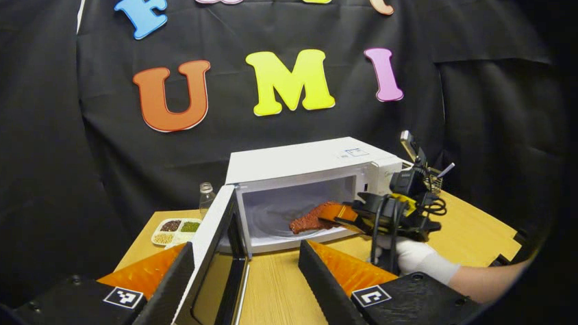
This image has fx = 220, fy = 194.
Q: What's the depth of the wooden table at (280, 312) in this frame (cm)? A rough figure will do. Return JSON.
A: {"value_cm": 32}
